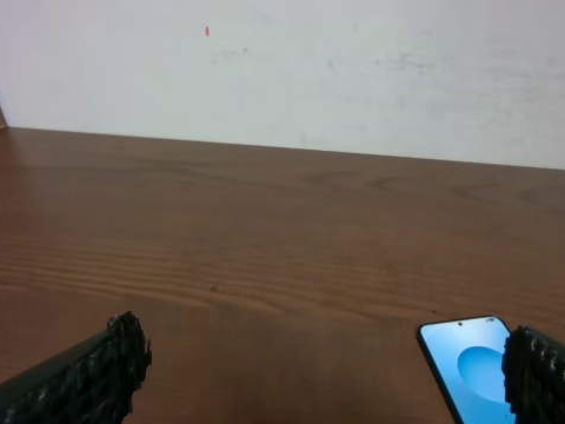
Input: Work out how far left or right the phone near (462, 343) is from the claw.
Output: 10.7 centimeters right.
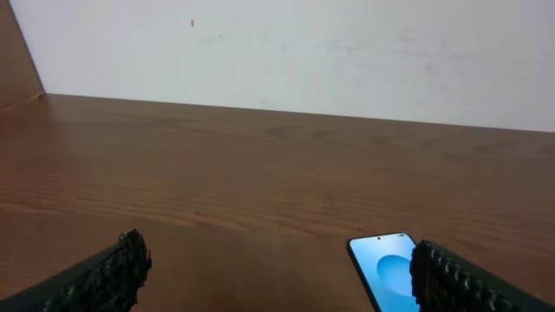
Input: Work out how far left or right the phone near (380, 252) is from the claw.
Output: 10.7 centimeters right.
